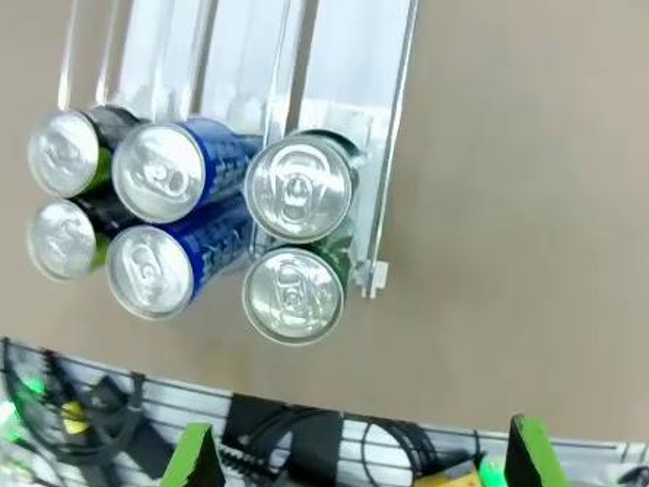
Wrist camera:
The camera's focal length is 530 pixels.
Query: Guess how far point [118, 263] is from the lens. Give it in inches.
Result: About 10.8 inches from the camera.
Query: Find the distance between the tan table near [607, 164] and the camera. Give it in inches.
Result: Roughly 14.1 inches.
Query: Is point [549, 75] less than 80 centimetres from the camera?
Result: yes
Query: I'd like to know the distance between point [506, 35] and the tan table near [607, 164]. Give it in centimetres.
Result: Roughly 12.2 centimetres in a straight line.
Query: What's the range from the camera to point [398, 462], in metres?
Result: 0.601 metres from the camera.
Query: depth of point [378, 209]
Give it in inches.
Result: It's roughly 15.3 inches from the lens.
